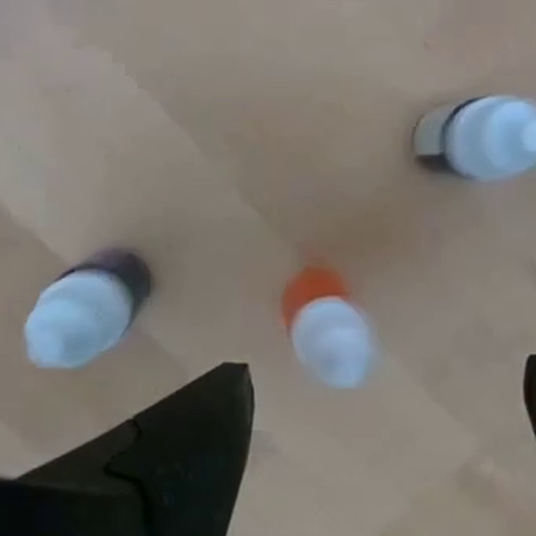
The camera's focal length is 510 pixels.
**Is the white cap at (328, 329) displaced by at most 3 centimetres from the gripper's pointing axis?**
yep

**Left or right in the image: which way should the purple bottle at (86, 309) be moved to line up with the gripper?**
right

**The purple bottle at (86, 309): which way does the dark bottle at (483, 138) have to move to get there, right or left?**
left

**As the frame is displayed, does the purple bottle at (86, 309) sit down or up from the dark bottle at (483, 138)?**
down

